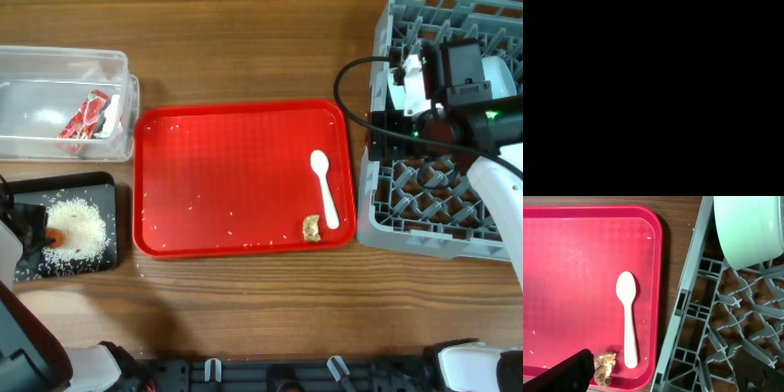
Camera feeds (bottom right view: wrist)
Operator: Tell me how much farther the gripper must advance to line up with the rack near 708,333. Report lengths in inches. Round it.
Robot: About 6 inches
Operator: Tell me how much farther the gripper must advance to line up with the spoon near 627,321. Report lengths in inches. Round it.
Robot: About 7 inches
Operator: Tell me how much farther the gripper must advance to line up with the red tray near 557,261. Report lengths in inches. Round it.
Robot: About 9 inches
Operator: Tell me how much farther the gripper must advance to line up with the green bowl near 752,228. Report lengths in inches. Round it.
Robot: About 4 inches
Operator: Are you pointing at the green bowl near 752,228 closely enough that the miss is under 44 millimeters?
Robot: No
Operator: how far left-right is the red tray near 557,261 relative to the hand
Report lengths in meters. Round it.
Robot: 0.19 meters left
